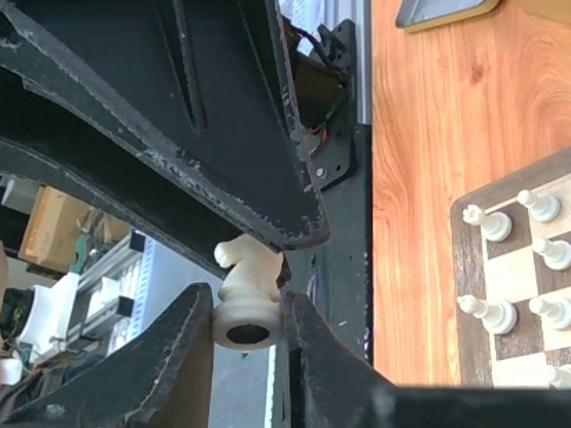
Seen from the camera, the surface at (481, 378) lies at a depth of 33.4 centimetres.
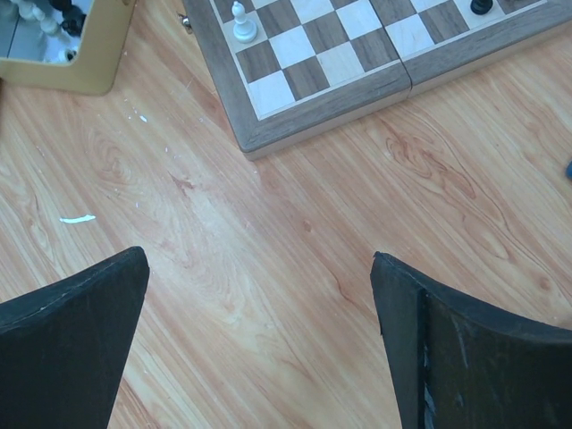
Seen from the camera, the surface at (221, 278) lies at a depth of 31.1 centimetres.
